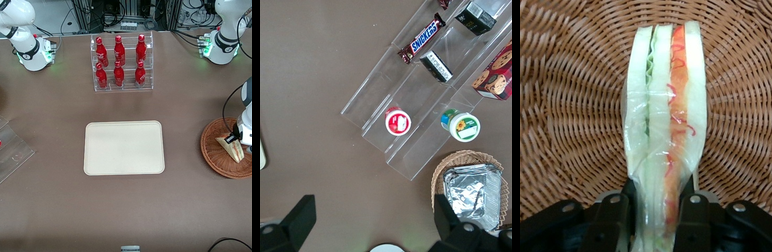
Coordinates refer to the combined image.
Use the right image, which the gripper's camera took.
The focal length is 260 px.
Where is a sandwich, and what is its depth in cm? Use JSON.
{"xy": [665, 133], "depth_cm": 14.8}
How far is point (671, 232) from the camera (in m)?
0.131
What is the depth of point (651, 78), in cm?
15.9
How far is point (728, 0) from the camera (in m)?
0.217
